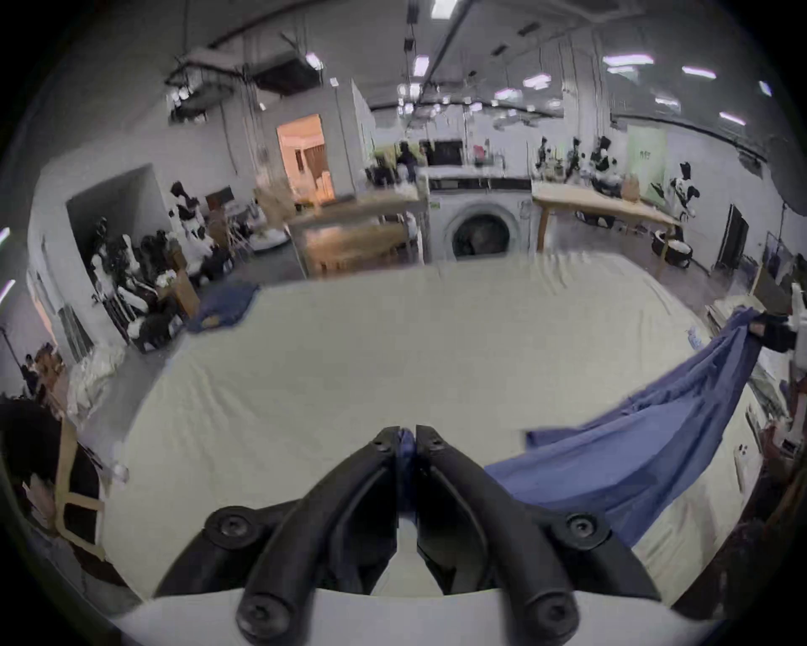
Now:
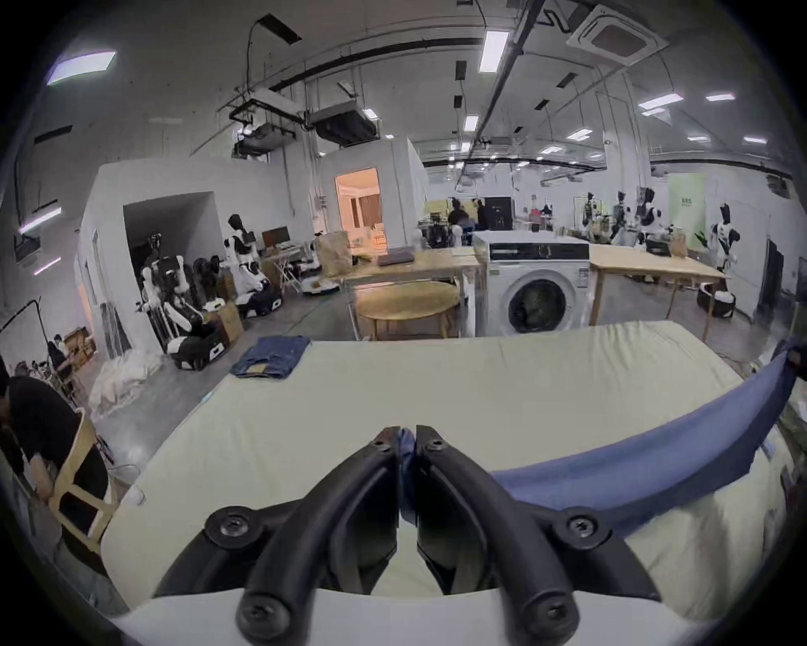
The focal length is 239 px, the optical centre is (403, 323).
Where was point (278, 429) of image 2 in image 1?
[236, 369]
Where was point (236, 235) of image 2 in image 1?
[180, 203]
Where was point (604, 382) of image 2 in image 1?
[541, 299]
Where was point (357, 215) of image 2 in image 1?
[302, 167]
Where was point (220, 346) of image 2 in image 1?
[177, 318]
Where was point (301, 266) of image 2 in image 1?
[248, 224]
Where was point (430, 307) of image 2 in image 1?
[376, 245]
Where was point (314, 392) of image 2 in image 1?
[266, 330]
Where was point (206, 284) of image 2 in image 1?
[155, 260]
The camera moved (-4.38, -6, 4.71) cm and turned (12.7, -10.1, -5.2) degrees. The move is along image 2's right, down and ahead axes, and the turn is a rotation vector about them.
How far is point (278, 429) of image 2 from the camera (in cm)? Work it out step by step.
Match in image 1: (236, 369)
Lens distortion: too large to triangulate
Depth ≈ 50.6 cm
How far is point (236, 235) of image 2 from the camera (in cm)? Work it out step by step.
Match in image 1: (180, 203)
Lens distortion: too large to triangulate
Depth ≈ 270.4 cm
